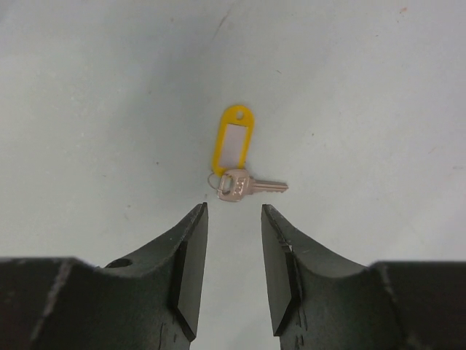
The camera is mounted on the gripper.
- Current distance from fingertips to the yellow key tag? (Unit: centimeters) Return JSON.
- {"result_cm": 5.8}
